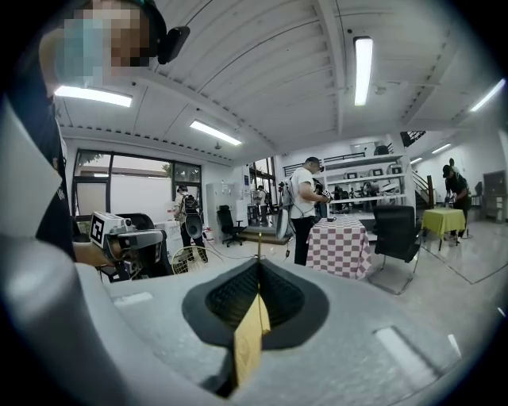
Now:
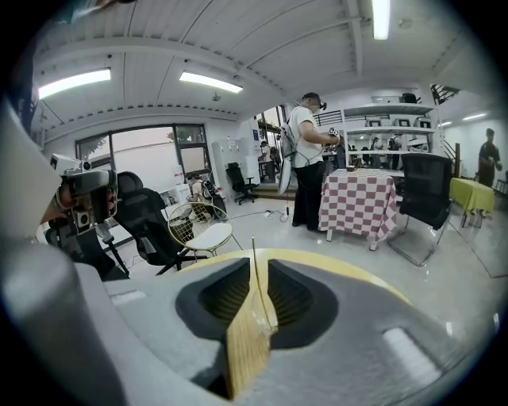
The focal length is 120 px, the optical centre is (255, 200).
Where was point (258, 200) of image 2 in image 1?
[245, 243]
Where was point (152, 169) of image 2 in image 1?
[145, 200]
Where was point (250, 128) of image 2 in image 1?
[242, 173]
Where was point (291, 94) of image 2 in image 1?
[281, 148]
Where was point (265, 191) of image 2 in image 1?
[252, 234]
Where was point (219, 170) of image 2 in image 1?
[210, 211]
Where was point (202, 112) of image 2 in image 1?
[202, 155]
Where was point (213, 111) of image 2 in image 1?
[211, 155]
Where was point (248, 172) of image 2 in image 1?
[237, 215]
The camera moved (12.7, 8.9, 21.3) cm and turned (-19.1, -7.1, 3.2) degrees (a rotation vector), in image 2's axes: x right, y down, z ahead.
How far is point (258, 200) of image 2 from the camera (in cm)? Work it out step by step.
In image 1: (245, 243)
Lens distortion: small
Without the rotation = (245, 243) rotated by (19.1, 7.1, -3.2) degrees = (261, 201)
Disparity in x = 261 - 258 = 3 px, too small to triangulate
Estimated depth ≈ 348.7 cm
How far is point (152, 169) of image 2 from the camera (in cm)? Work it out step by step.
In image 1: (145, 200)
Lens distortion: too large to triangulate
Estimated depth ≈ 263.0 cm
